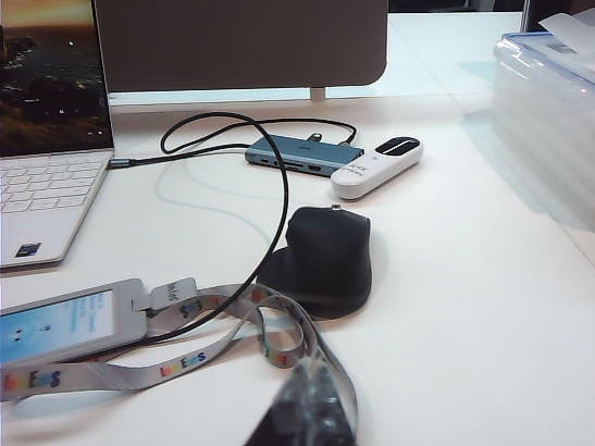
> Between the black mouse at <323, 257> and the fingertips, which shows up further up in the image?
the black mouse at <323, 257>
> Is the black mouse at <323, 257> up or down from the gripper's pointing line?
down
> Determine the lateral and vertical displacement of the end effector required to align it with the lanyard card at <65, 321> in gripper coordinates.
7.1 in left, 6.4 in down
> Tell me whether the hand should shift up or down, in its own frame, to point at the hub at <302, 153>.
down
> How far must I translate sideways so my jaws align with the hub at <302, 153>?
2.2 in left
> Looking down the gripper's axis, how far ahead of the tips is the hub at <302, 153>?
16.0 in
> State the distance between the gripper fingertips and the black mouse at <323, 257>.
9.6 in
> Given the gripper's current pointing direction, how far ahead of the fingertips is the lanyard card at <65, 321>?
6.4 in
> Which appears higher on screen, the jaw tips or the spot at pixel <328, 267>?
the spot at pixel <328, 267>
